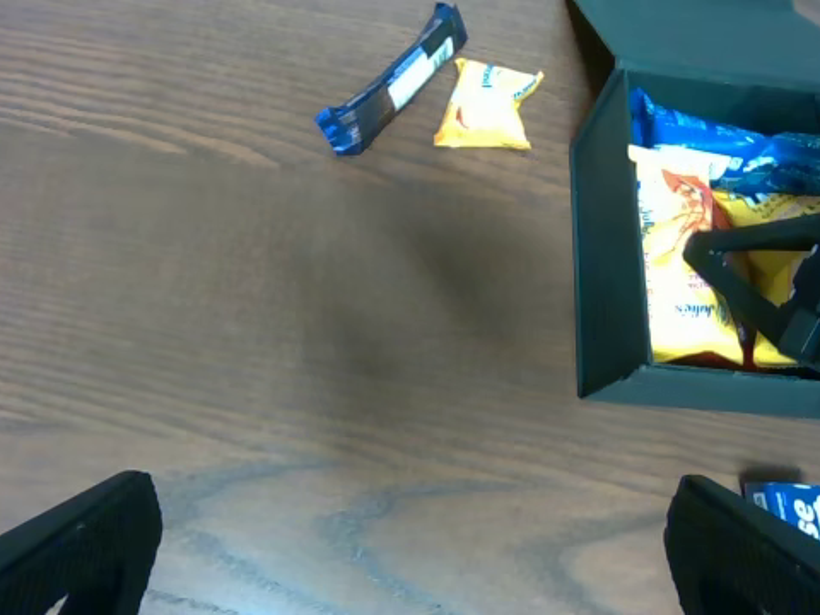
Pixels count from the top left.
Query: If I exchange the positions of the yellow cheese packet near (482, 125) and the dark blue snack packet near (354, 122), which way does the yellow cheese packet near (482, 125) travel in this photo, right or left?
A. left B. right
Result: A
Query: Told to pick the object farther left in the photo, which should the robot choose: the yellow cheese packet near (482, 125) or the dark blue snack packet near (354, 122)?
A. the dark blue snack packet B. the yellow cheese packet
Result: A
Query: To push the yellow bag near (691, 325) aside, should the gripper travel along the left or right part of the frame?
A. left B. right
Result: B
